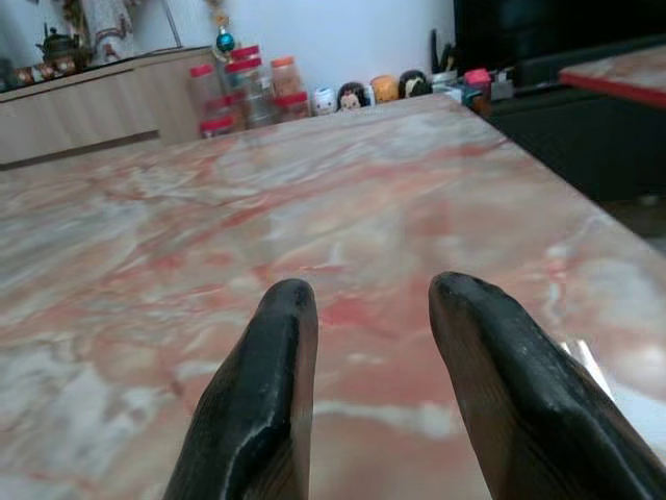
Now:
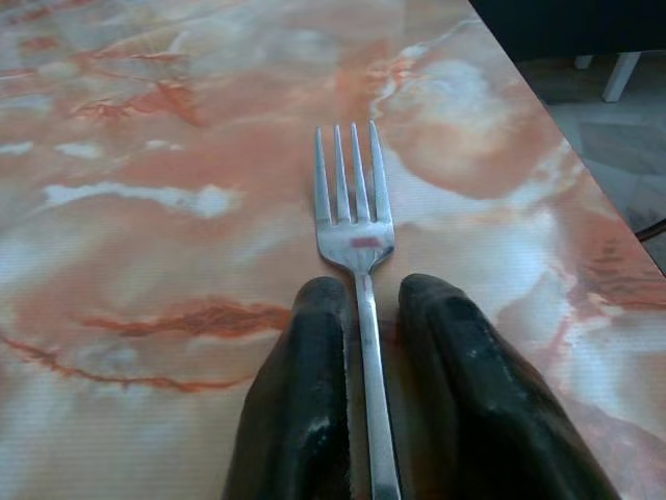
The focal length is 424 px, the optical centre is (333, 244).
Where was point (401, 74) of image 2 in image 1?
[558, 275]
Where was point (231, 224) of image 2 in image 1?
[466, 446]
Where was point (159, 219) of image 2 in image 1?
[392, 440]
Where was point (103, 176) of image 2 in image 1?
[321, 393]
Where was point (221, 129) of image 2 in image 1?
[411, 340]
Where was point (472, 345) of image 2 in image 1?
on the gripper
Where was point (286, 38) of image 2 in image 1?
[432, 243]
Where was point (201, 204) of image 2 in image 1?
[426, 424]
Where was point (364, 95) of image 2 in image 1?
[533, 299]
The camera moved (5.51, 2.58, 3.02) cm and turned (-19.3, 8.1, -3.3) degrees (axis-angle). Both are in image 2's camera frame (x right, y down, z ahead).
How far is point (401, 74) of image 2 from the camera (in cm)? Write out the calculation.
Same point in image 1: (558, 275)
Lens distortion: small
Corrected for the turn = (558, 275) rotated by (19.3, -8.1, 3.3) degrees = (493, 143)
Disparity in x = 493 - 401 = 92 px
Pixels from centre = 493 - 333 = 160 px
Depth = (focal length * move right - pixels from centre * move ahead) / disparity = (424 * 5.51 - 160 * 3.02) / 92 = (2336.24 - 483.2) / 92 = 1853.04 / 92 = 20.1 cm
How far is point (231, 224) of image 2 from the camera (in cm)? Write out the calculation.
Same point in image 1: (466, 446)
Lens distortion: small
Corrected for the turn = (466, 446) rotated by (19.3, -8.1, 3.3) degrees = (387, 291)
Disparity in x = 387 - 231 = 156 px
Pixels from centre = 387 - 333 = 54 px
Depth = (focal length * move right - pixels from centre * move ahead) / disparity = (424 * 5.51 - 54 * 3.02) / 156 = (2336.24 - 163.08) / 156 = 2173.16 / 156 = 13.9 cm
